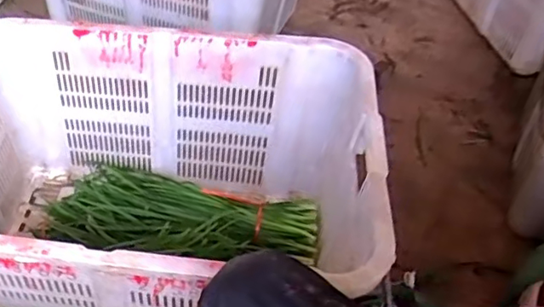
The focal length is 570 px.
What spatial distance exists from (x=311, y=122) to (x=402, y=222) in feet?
0.969

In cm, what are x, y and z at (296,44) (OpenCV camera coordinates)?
(3.3, -17.4, 95.5)

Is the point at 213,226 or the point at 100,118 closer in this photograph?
the point at 213,226

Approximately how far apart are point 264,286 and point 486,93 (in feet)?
3.481

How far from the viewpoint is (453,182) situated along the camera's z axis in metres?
1.281

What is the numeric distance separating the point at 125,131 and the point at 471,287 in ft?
2.216

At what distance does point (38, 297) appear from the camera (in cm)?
75.7

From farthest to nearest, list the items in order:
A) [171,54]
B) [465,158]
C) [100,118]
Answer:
[465,158]
[100,118]
[171,54]

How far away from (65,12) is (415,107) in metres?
0.886

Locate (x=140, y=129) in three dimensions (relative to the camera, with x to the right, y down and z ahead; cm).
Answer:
(-25.5, -4.7, 108.2)

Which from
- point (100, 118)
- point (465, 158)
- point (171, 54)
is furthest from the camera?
point (465, 158)

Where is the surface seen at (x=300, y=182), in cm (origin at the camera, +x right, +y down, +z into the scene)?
(4.7, 5.8, 115.9)

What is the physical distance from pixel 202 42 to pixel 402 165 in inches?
21.21

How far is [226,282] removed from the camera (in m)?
0.549

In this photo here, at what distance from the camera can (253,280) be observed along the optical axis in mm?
546

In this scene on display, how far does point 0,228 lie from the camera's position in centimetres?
100.4

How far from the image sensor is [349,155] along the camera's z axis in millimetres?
893

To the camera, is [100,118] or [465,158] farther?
[465,158]

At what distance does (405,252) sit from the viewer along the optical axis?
1.123m

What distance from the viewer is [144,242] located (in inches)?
37.29

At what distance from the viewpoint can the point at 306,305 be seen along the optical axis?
53.3cm

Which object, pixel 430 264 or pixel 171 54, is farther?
pixel 430 264

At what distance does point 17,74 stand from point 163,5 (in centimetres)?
42.4
